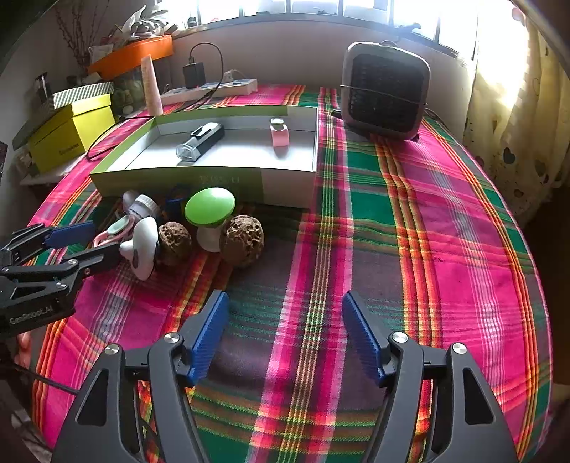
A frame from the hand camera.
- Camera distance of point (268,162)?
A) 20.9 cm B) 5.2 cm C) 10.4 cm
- A
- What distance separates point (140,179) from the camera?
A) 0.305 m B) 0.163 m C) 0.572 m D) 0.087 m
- B
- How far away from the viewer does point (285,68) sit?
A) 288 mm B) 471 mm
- B
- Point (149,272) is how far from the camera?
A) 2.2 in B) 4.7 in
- B
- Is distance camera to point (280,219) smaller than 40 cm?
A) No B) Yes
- B
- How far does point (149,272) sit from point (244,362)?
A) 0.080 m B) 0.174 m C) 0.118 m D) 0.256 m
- A
